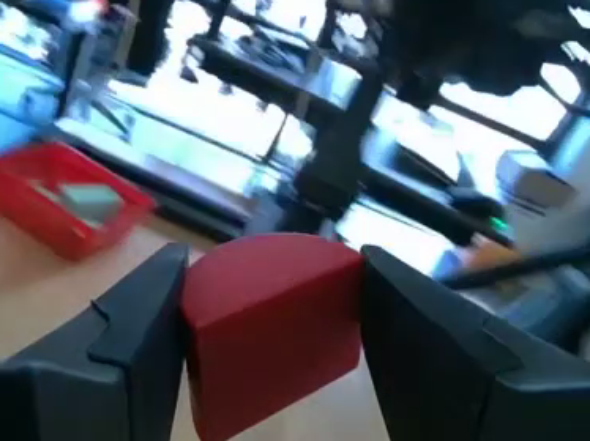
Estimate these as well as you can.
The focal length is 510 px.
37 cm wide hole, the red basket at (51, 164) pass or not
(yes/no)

Yes

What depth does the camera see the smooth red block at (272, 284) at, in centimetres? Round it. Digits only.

9

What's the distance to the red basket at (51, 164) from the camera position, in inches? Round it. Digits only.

24

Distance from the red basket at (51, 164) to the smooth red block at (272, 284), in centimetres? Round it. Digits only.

56

